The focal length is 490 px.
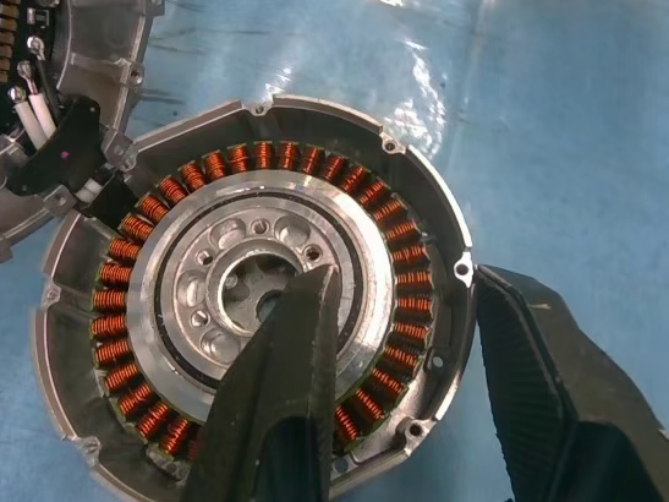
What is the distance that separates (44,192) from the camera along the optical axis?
10.8cm

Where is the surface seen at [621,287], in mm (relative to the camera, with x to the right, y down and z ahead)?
(88, 11, 144)

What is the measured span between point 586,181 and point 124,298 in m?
0.14

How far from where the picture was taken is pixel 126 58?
0.11 metres

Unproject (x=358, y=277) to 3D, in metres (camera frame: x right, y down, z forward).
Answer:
(0.005, 0.005, 0.101)

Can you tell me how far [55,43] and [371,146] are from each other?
0.07m

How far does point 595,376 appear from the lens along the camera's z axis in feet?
0.20

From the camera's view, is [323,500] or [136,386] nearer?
[323,500]

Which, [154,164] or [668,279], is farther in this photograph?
[668,279]

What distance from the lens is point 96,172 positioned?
0.361 feet

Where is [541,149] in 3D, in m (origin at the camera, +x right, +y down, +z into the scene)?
(0.068, -0.033, 0.156)

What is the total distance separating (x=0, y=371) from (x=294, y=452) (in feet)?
0.35

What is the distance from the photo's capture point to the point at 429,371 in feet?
0.32

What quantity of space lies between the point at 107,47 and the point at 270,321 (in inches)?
2.81

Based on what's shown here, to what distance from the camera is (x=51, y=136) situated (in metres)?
0.10

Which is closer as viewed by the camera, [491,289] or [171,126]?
[491,289]

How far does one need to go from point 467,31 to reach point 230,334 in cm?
13.6

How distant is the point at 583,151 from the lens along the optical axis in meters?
0.16

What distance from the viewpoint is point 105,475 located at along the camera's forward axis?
0.321 ft

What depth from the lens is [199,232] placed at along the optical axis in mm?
104

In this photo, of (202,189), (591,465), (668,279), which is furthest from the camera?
(668,279)

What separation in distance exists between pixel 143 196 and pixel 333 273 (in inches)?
2.11

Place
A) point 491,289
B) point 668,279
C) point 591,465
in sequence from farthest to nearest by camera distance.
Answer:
point 668,279 > point 491,289 > point 591,465
